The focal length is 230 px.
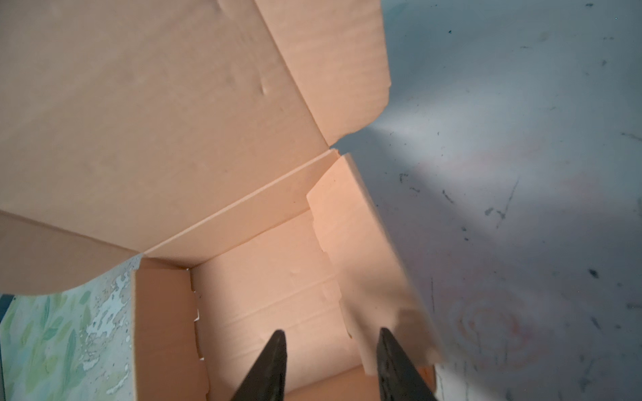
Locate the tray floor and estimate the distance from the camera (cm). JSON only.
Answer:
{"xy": [272, 286], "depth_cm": 16.3}

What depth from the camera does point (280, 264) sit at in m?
0.165

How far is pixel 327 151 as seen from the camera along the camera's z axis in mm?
121

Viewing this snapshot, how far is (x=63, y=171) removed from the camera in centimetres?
9.0

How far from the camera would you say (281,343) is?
8.5cm

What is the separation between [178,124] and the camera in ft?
0.289

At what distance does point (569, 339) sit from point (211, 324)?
0.211m

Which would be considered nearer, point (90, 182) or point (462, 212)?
point (90, 182)

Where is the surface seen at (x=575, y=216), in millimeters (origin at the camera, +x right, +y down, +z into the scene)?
(127, 7, 110)

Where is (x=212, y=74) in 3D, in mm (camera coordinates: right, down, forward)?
(-35, -38, 77)

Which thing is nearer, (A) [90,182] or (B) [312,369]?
(A) [90,182]

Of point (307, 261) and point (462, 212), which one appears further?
point (307, 261)

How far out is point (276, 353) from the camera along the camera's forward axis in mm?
78

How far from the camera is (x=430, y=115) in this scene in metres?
0.161

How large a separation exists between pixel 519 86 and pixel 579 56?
30mm

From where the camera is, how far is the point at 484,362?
0.109 meters

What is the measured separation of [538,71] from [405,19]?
0.110 meters

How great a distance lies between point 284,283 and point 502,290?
0.424ft
